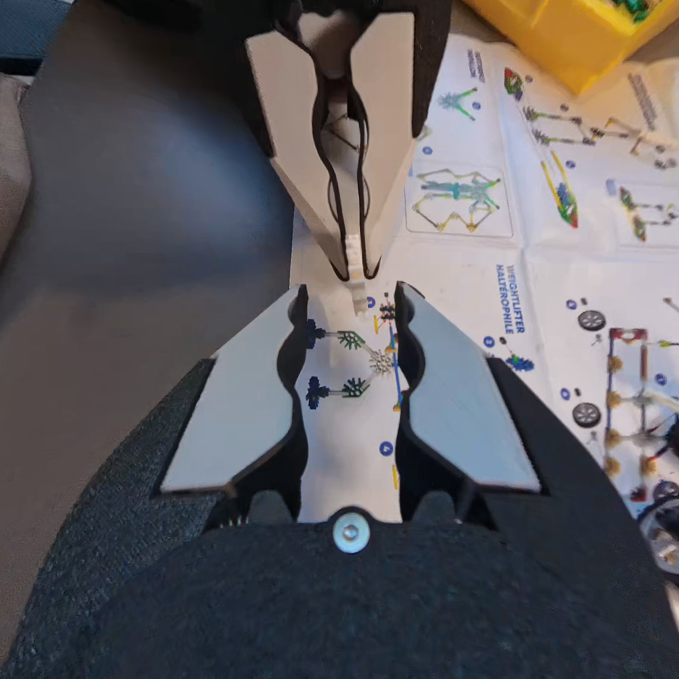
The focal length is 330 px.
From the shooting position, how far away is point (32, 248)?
17.8 cm

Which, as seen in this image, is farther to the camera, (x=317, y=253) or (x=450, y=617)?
(x=317, y=253)

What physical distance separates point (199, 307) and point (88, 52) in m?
0.198

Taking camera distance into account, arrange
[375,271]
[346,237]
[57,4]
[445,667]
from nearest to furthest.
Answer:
[445,667], [346,237], [375,271], [57,4]

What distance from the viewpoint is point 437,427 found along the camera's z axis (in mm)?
73

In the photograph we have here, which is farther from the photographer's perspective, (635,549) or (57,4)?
(57,4)

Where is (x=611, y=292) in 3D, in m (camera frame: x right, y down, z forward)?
(0.172, -0.031, 0.197)

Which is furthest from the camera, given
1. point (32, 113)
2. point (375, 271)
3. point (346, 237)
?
point (32, 113)

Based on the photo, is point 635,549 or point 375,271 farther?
point 375,271

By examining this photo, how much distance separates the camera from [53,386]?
0.162 meters

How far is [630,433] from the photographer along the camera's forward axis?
0.578 feet

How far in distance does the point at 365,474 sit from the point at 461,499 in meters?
0.103

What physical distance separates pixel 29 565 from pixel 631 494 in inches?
10.92

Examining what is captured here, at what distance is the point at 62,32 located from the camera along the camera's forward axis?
215 mm

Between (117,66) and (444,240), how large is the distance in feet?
0.796

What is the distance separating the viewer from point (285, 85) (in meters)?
0.124

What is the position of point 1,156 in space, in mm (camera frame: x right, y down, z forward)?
(-171, -95, 171)

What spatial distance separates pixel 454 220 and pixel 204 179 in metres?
0.156

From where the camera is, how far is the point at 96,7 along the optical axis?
223 mm

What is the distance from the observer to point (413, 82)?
122 mm

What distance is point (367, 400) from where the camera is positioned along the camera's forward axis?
0.561 ft

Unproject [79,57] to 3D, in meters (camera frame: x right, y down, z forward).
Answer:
(-0.169, -0.185, 0.211)
